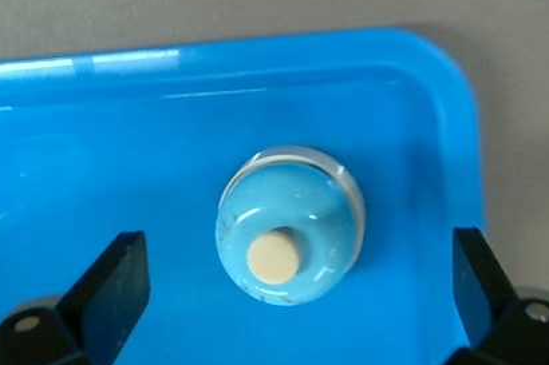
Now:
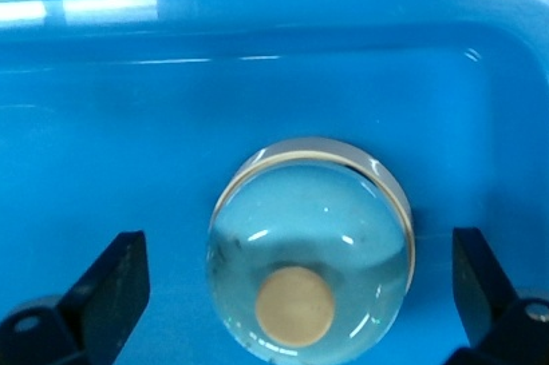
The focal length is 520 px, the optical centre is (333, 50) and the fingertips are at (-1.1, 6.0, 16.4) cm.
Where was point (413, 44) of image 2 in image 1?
[354, 78]
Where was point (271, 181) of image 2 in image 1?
[258, 176]
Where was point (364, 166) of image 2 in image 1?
[324, 164]
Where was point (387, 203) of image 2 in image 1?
[339, 189]
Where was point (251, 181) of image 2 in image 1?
[246, 176]
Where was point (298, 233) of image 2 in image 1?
[277, 210]
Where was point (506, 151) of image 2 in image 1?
[421, 150]
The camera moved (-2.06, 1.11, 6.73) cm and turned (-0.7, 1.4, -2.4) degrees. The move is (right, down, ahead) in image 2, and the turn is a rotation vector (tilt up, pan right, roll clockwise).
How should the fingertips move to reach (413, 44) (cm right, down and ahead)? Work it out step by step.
Match in image 1: (354, 78)
Lens distortion: small
With the camera's turn undone = (354, 78) rotated by (0.7, -1.4, 2.4) degrees = (340, 72)
Disparity in x = 340 − 413 = -73 px
Pixels from centre = 340 − 333 = 7 px
Depth = (focal length × move right − pixels from centre × move ahead) ÷ disparity = (520 × (-2.06) − 7 × 6.73) ÷ (-73) = (-1071.2 − 47.11) ÷ (-73) = -1118.31 ÷ (-73) = 15.3 cm
Right of the camera = (x − centre x) × depth ÷ focal length = (413 − 333) × 15.3 ÷ 520 = 2.4 cm
Down from the camera = (y − centre y) × depth ÷ focal length = (44 − 50) × 15.3 ÷ 520 = -0.2 cm
Offset = (right, down, depth) − fingertips = (2.4, -0.2, 15.3) − (-1.1, 6.0, 16.4) = (3.5, -6.2, -1.1) cm
Would the fingertips close on that exact spot? no
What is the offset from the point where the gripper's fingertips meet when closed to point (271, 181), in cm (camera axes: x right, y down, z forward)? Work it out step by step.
Match in image 1: (258, 176)
Lens distortion: small
With the camera's turn undone = (258, 176) rotated by (0.7, -1.4, 2.4) degrees = (240, 166)
Disparity in x = 240 − 271 = -31 px
Pixels from centre = 240 − 333 = -93 px
Depth = (focal length × move right − pixels from centre × move ahead) ÷ disparity = (520 × (-2.06) − (-93) × 6.73) ÷ (-31) = (-1071.2 − (-625.89)) ÷ (-31) = -445.31 ÷ (-31) = 14.4 cm
Right of the camera = (x − centre x) × depth ÷ focal length = (271 − 333) × 14.4 ÷ 520 = -1.7 cm
Down from the camera = (y − centre y) × depth ÷ focal length = (181 − 50) × 14.4 ÷ 520 = 3.6 cm
Offset = (right, down, depth) − fingertips = (-1.7, 3.6, 14.4) − (-1.1, 6.0, 16.4) = (-0.6, -2.4, -2.0) cm
Would the fingertips close on that exact spot? no
